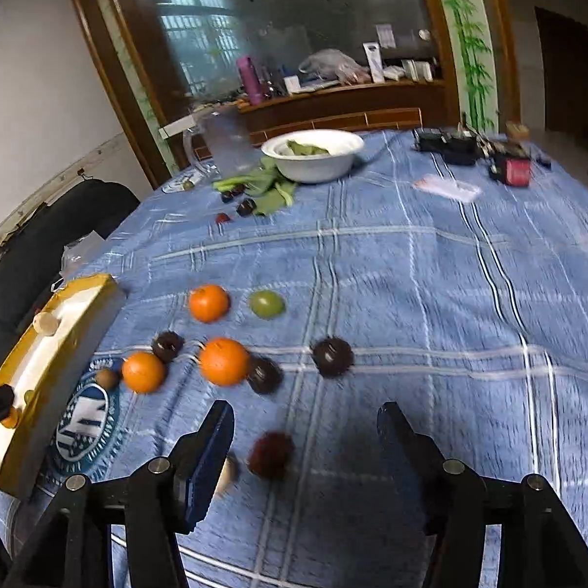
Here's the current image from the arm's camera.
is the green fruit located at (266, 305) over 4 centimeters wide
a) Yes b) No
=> b) No
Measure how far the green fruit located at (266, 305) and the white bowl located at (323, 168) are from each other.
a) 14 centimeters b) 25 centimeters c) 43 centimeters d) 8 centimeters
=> b) 25 centimeters
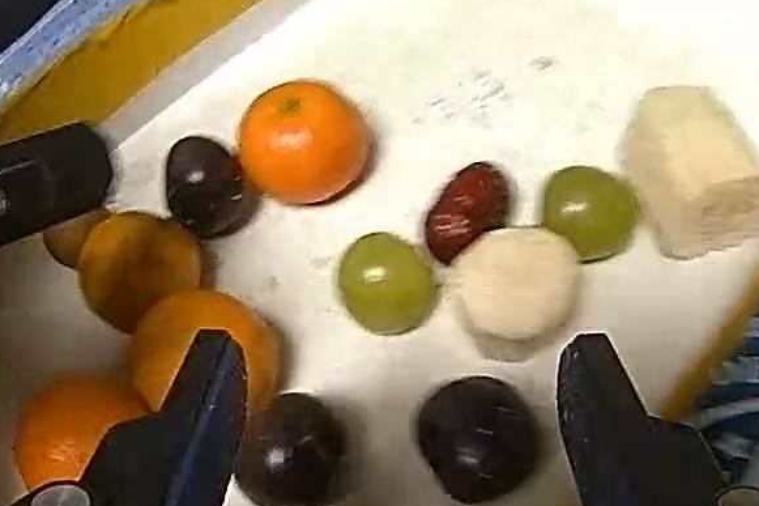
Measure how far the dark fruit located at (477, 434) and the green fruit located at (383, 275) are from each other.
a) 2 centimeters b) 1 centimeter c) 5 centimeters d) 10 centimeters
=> c) 5 centimeters
